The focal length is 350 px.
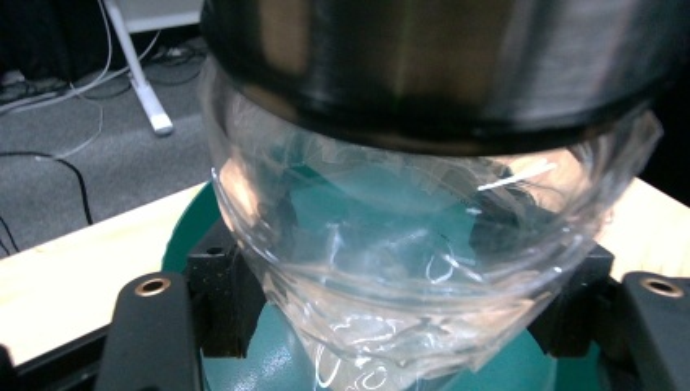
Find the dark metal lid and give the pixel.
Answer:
(440, 65)

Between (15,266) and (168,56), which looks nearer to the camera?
(15,266)

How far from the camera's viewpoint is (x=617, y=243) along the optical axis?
0.37 metres

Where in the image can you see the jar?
(407, 276)

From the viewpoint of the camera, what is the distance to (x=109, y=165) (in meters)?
1.26

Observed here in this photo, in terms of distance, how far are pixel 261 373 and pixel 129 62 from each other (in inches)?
64.23

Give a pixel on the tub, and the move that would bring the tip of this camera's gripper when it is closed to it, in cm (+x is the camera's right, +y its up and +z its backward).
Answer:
[183,237], offset (-11.9, -2.0, -12.4)

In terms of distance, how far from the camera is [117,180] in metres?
1.22

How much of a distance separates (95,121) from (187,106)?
357 millimetres

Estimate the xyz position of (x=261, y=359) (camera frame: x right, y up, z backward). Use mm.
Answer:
(-58, -113, -243)

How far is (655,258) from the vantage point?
0.36m

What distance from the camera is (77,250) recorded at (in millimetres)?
311

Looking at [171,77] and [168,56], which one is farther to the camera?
[168,56]

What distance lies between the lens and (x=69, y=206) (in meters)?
1.13

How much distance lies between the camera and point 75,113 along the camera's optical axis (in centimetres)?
144.5

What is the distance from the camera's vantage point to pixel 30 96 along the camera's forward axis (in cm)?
148.6

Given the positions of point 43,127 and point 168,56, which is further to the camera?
point 168,56

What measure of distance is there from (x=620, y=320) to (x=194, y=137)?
1.51 m

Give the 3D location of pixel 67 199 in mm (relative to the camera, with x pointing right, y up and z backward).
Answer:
(-914, -12, -1153)

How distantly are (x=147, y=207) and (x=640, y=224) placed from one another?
525 mm
